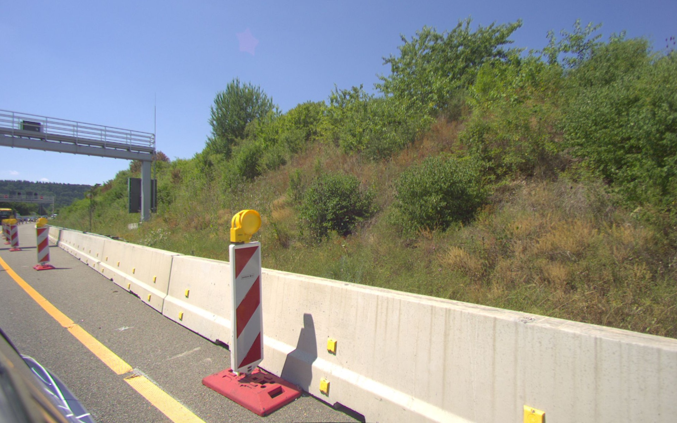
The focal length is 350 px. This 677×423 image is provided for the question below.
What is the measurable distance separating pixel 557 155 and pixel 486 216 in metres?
2.86

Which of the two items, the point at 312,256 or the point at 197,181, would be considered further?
the point at 197,181

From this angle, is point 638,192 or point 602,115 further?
point 602,115

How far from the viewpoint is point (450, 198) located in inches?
326

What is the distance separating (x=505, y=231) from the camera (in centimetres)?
685

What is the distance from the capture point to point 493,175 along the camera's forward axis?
953 cm

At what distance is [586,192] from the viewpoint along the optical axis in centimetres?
717

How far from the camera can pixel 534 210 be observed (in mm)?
7186

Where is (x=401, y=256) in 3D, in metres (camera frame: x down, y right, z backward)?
(0.93, 1.41, -7.24)

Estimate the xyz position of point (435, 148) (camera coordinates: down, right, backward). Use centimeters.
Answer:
(-201, 345, -1188)

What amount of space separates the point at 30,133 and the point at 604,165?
27.2 m

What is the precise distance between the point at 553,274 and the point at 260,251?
308 inches

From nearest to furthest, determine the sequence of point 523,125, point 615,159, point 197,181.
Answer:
point 615,159, point 523,125, point 197,181

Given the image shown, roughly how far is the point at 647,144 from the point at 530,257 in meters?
3.03

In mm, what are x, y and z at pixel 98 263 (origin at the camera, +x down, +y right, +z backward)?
(1474, -6681, -10023)

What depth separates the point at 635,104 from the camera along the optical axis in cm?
715

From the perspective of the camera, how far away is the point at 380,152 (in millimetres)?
14263

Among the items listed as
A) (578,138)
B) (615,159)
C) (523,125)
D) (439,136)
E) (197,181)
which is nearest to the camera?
(615,159)

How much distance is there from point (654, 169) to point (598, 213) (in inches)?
45.1

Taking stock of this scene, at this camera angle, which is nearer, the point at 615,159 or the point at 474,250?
the point at 474,250

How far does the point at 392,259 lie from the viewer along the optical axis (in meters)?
7.51

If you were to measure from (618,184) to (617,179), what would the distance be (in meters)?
0.77

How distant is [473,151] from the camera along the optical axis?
371 inches
